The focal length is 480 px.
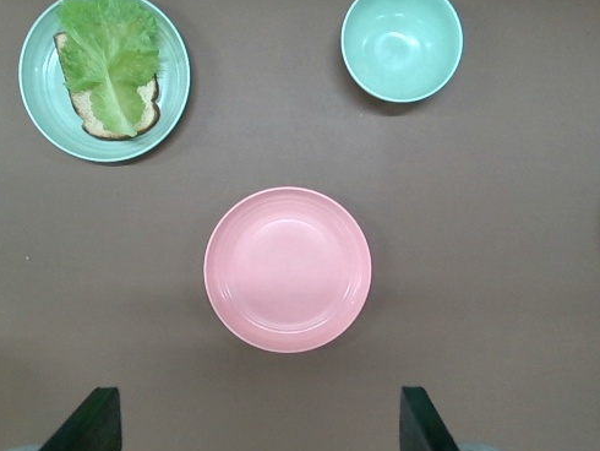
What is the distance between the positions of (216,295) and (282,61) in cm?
29.1

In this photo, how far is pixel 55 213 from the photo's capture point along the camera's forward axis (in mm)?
574

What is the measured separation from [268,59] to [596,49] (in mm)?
396

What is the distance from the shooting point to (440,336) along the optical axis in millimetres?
592

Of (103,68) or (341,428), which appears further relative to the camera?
(341,428)

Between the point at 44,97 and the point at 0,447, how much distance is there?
443 mm

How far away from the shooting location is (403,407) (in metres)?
0.145

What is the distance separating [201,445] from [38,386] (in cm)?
21.8

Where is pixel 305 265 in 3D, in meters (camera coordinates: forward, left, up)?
(0.579, -0.006, -0.048)

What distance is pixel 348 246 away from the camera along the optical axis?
570 millimetres

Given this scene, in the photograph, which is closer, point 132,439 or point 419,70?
point 419,70

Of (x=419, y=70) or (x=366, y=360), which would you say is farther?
(x=366, y=360)

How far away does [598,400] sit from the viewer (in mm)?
600

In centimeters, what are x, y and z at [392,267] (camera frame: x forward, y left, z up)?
(58.5, -11.3, -5.2)

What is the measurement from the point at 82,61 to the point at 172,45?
0.339ft

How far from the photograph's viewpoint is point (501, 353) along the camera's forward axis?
59.4 centimetres

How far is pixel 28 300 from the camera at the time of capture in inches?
22.87

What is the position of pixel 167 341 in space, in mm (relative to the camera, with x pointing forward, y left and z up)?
(587, 165, -144)

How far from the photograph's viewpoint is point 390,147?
0.576 m

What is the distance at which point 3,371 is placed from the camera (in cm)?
58.7

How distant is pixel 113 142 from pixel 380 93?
32.0 cm
